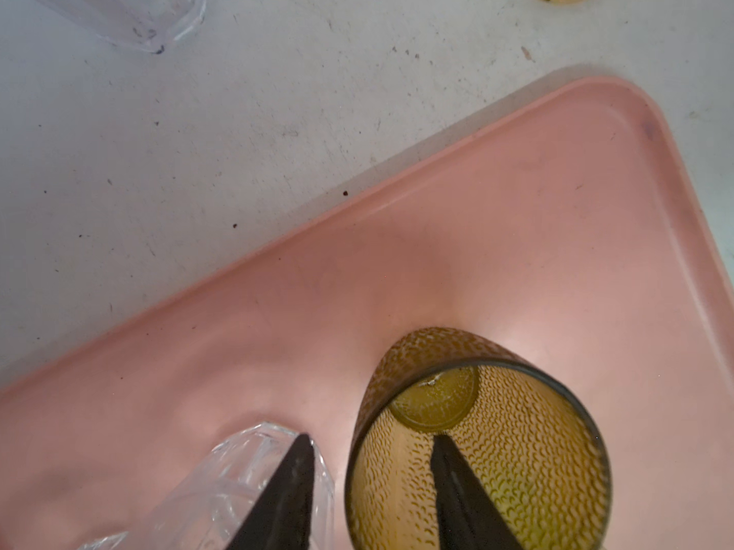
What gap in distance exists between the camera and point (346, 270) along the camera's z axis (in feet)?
0.555

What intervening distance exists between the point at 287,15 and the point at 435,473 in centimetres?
18.6

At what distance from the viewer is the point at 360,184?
167mm

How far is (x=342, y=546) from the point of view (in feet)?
0.603

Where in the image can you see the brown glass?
[542,450]

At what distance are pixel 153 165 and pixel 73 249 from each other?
2.22 inches

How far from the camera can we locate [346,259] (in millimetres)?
169

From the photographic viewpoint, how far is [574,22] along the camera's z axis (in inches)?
6.24

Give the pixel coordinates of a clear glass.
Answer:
(240, 465)

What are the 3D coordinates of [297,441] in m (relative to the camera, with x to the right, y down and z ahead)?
(-0.018, 0.040, 0.091)

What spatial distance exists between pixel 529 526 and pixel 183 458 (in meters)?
0.161

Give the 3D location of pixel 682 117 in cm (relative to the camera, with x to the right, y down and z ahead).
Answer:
(15.3, -7.2, 16.2)

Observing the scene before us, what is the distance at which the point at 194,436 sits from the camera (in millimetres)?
179

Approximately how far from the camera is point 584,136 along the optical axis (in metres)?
0.160

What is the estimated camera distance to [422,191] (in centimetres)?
16.4

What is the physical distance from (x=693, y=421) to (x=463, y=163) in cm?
16.9
